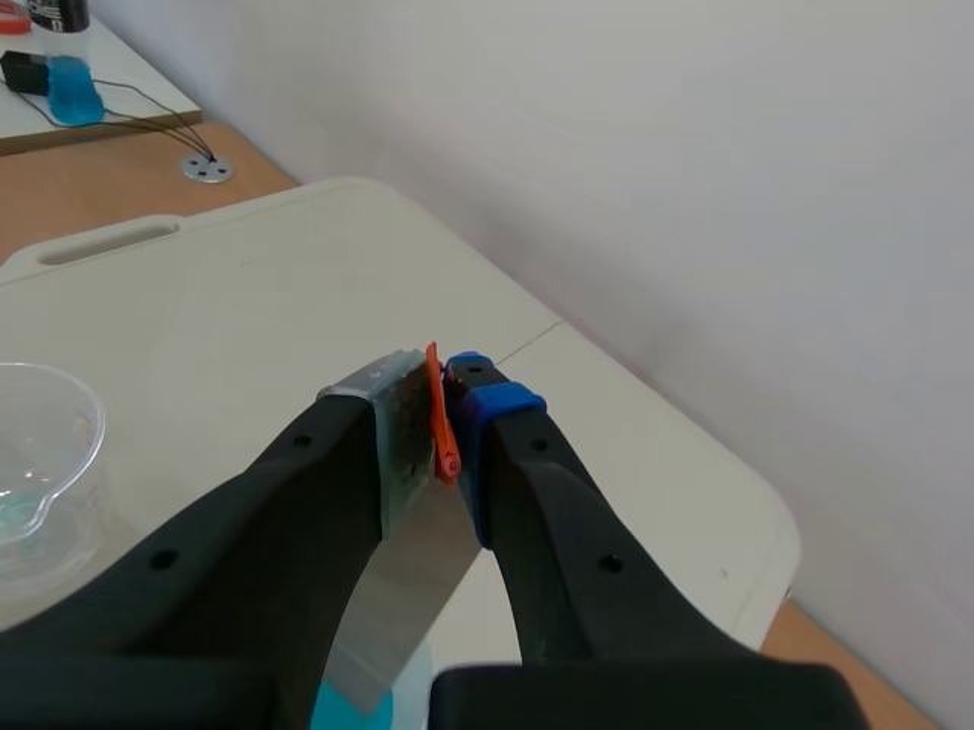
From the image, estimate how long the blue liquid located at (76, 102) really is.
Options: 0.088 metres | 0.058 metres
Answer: 0.088 metres
